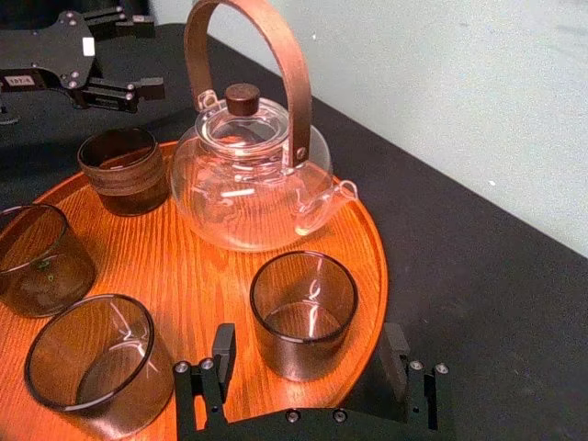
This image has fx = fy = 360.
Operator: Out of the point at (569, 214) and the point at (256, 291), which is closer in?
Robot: point at (256, 291)
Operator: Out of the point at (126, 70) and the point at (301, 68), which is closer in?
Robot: point at (301, 68)
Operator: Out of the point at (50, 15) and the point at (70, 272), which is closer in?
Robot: point at (70, 272)
